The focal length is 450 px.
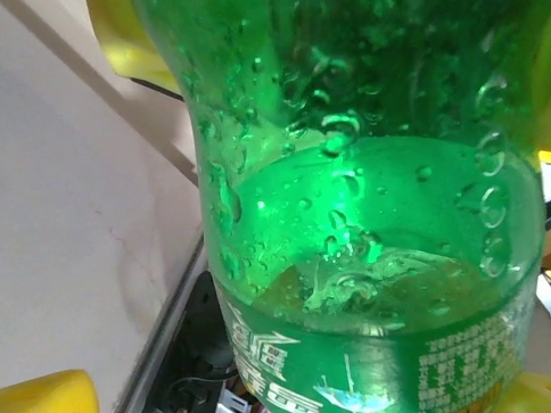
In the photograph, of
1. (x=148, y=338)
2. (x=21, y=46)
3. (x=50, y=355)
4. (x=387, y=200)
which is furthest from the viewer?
(x=21, y=46)

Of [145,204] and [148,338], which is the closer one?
[148,338]

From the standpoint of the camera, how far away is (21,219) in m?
0.408

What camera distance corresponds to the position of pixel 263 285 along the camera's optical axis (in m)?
0.073

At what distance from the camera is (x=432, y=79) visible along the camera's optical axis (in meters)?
0.062

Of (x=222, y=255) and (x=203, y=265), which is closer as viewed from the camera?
(x=222, y=255)

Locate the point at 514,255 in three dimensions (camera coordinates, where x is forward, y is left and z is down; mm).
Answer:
(69, -38, 8)

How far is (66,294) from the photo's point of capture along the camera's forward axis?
397 millimetres

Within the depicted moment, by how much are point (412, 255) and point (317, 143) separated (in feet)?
0.073

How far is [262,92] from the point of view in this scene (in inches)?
2.60

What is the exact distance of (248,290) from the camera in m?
0.074

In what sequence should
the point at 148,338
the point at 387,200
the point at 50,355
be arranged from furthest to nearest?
the point at 148,338 > the point at 50,355 > the point at 387,200

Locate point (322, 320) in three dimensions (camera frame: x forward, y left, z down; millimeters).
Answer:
(70, -7, 18)

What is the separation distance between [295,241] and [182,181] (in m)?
0.596

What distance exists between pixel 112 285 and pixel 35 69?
0.291 m

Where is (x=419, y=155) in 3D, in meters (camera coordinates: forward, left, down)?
(0.065, -0.021, -0.007)

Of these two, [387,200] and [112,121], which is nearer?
[387,200]

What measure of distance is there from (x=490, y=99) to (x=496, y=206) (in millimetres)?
16

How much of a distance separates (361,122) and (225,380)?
1.475 feet

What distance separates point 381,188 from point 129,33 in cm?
4.4

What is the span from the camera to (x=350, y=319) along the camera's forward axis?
69 millimetres

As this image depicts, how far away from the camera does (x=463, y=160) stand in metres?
0.065

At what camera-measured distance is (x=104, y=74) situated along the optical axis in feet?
2.223
